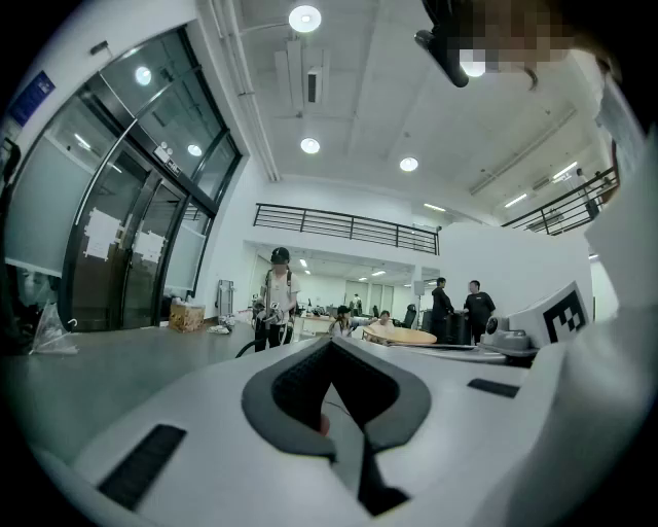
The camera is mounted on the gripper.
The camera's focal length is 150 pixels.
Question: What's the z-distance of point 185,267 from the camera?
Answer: 8.4ft.

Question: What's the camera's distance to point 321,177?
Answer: 15.9ft.

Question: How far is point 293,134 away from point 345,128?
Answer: 5.3ft.

